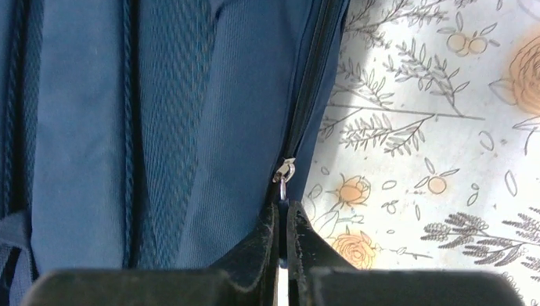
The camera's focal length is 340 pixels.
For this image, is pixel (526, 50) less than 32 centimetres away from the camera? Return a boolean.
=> True
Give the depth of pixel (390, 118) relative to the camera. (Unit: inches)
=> The camera is 7.6 inches from pixel (390, 118).
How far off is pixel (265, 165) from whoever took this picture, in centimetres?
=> The camera is 13.9 centimetres from pixel (265, 165).
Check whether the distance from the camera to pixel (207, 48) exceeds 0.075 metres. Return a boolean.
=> True
